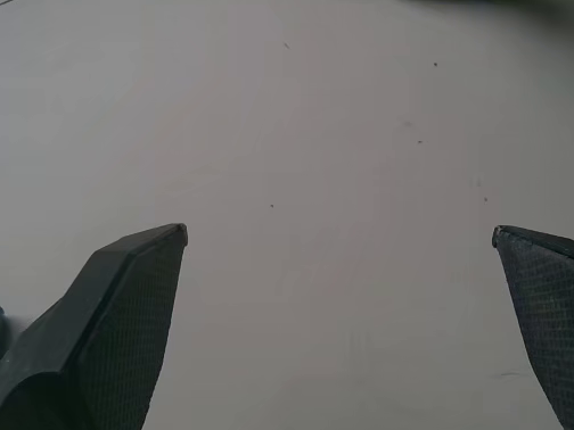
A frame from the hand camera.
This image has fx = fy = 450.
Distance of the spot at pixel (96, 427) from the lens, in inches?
2.4
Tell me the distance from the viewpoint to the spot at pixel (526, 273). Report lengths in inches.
3.5
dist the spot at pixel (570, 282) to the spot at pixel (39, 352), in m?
0.082
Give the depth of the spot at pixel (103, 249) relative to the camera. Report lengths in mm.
78
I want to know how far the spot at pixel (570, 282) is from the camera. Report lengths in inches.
2.9
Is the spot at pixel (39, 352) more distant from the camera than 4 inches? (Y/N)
N
